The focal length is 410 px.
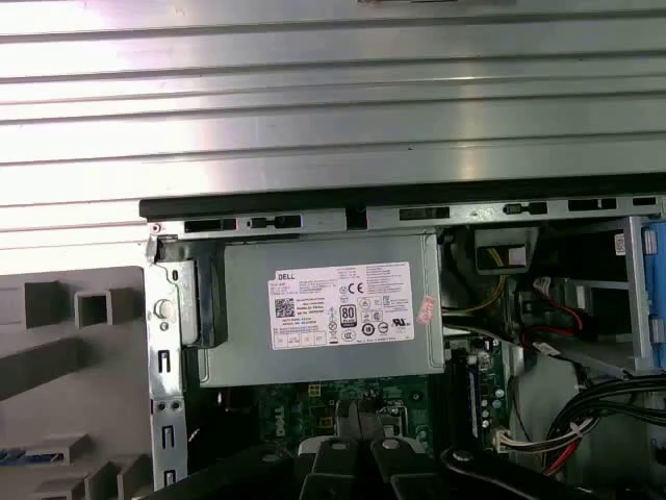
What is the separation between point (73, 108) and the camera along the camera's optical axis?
1.252 ft

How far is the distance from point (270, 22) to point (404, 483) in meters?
0.41

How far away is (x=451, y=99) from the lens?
38.9 cm

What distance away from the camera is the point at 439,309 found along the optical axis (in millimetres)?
225

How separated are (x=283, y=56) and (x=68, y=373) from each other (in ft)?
1.13

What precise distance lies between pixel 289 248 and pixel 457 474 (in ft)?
0.49

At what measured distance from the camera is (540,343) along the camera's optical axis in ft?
1.00

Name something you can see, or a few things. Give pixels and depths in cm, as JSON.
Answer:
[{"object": "power supply", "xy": [245, 313], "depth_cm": 22.3}]

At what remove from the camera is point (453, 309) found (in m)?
0.38

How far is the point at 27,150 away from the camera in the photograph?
38.0 cm

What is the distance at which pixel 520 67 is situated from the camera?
0.39 m

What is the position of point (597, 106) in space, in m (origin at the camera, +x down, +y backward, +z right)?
(-0.143, -0.391, 0.255)

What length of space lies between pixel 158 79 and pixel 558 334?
16.15 inches

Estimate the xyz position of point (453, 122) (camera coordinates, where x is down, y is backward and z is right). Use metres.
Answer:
(-0.126, -0.388, 0.115)

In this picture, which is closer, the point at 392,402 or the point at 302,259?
the point at 302,259

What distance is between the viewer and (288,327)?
0.22 metres

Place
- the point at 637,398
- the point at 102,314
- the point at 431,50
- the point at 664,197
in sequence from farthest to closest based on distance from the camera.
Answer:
the point at 431,50, the point at 102,314, the point at 637,398, the point at 664,197

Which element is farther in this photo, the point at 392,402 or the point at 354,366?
the point at 392,402
